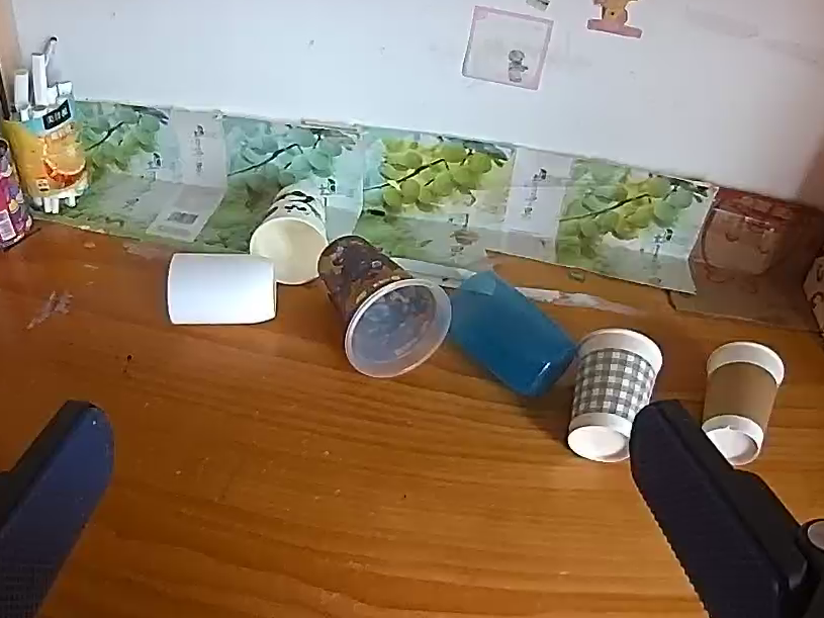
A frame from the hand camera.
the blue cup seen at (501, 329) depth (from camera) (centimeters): 48.2
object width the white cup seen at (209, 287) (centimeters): 6.0
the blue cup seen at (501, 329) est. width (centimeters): 6.5
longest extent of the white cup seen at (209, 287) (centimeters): 9.2
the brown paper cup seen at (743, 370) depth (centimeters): 43.1
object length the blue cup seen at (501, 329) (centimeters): 11.0
